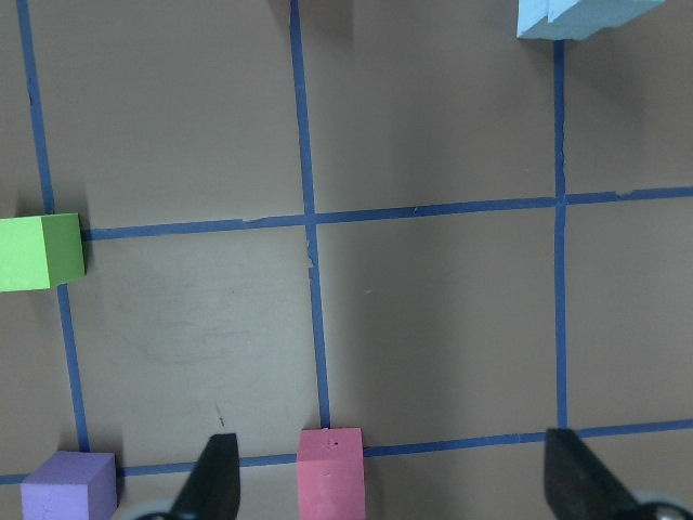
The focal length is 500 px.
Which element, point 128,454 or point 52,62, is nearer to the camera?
point 52,62

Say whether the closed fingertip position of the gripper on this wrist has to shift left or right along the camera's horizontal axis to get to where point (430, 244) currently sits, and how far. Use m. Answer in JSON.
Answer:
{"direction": "right", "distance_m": 0.064}

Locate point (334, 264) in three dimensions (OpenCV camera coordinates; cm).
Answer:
(-1.7, 0.6, 48.2)

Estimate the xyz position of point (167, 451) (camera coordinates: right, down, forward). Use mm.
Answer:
(-184, 193, 501)

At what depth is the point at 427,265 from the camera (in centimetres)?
48.5

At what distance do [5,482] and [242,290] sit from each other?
0.31 meters

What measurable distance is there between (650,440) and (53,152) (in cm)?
65.2

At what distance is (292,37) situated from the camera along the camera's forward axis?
453mm

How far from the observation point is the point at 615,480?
0.12m

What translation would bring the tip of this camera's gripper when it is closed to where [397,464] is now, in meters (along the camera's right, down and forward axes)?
(0.036, 0.151, 0.351)

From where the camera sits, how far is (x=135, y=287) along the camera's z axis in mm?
479

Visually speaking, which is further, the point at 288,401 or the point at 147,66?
the point at 288,401

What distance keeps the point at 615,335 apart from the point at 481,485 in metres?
0.21

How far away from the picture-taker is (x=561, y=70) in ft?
1.52

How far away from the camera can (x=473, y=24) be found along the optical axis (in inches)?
17.97

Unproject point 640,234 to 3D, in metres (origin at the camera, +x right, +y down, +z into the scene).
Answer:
(0.282, -0.024, 0.487)

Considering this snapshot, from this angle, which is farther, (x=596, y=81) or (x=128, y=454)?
(x=128, y=454)

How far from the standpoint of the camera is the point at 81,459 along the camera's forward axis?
1.588 feet

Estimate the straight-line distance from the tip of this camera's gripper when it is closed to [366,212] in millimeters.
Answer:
332

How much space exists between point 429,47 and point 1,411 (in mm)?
540

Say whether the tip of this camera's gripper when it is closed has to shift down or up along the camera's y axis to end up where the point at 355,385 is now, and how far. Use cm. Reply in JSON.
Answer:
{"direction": "down", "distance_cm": 6.7}

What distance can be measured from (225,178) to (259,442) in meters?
0.26

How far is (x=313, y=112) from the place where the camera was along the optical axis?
0.46m

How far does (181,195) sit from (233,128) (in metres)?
0.08

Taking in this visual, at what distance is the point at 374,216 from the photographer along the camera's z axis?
47.6 centimetres
